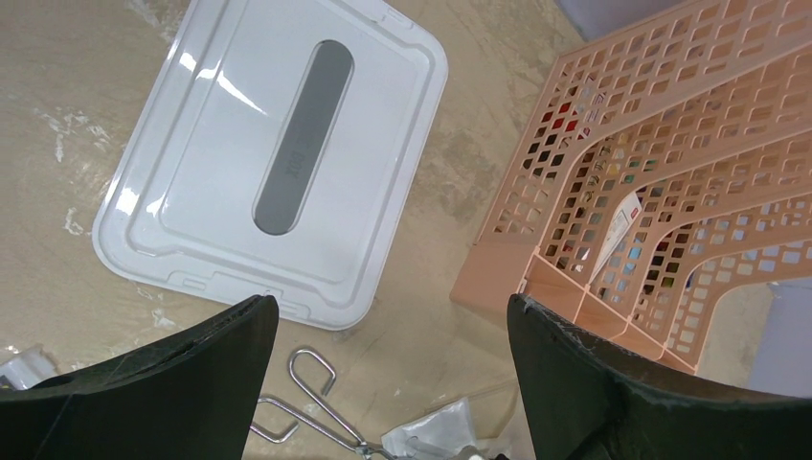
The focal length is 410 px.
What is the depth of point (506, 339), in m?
0.467
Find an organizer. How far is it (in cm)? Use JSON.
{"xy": [717, 155], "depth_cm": 35.5}
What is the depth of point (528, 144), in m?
0.449
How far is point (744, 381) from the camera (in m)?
0.760
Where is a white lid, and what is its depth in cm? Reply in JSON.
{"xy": [300, 83], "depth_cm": 33.3}
